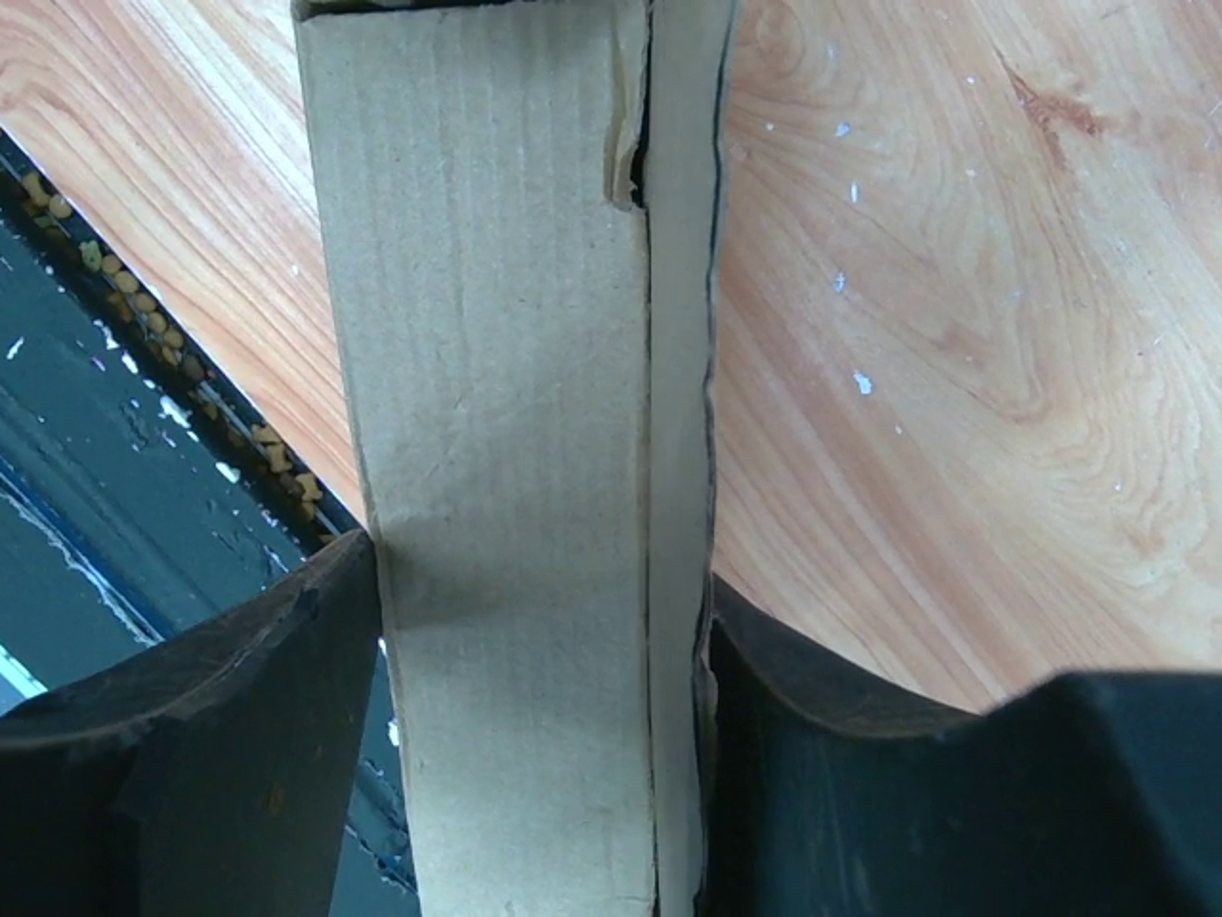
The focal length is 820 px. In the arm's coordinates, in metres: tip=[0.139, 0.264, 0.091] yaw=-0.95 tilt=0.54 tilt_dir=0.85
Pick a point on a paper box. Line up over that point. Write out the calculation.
Paper box: at (501, 381)
Going straight down, the gripper lands at: (514, 552)
Offset right in the picture ≈ 0.003 m
Offset up in the picture ≈ 0.036 m
Picture right, in the arm's axes = (cos(yaw), sin(yaw)) = (cos(-0.95), sin(-0.95)) = (0.582, -0.813)
Picture up, in the arm's axes = (-sin(yaw), cos(yaw)) = (0.813, 0.582)
Move = offset right * picture right + offset up * picture up = 0.003 * (0.582, -0.813) + 0.036 * (0.813, 0.582) = (0.031, 0.019) m
Target = tip + move = (0.139, 0.264) + (0.031, 0.019) = (0.170, 0.283) m
Distance to move = sqrt(0.031^2 + 0.019^2) = 0.036 m
Lined up before the move (within 0.02 m)? 0.036 >= 0.02, so no
